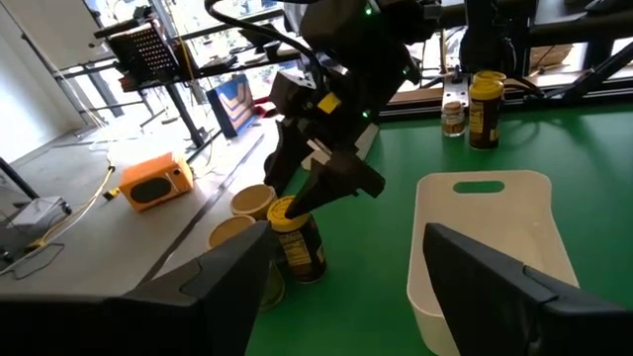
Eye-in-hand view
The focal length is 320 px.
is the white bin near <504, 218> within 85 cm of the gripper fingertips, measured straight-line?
yes

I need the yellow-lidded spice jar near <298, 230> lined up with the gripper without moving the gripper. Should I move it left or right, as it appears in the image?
right

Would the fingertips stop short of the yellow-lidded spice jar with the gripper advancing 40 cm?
no

